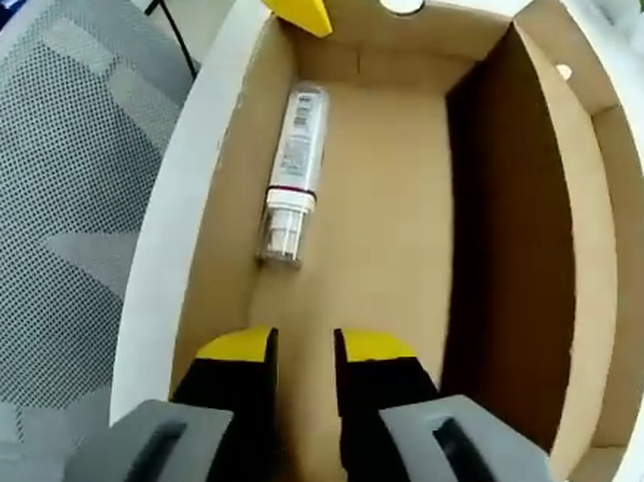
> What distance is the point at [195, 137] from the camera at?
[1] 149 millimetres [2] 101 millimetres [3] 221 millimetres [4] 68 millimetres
3
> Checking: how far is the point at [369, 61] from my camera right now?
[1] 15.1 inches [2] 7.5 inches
2
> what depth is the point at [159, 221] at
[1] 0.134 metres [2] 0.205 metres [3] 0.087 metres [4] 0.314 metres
2
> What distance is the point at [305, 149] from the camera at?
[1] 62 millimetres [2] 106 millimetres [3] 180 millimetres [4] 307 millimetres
3
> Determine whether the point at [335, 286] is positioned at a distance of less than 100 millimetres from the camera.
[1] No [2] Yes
1
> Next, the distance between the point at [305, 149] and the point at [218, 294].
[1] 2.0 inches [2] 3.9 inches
2
